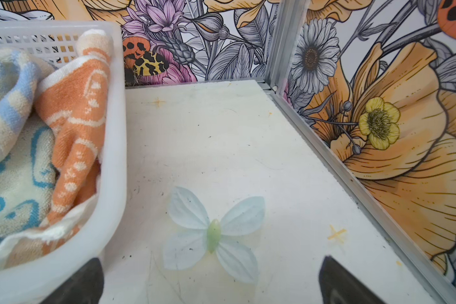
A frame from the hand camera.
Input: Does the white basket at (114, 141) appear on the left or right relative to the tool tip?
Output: left
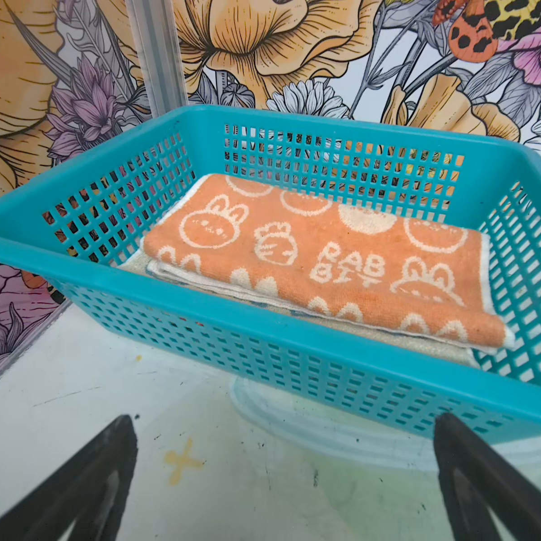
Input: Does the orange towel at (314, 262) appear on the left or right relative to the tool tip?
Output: right
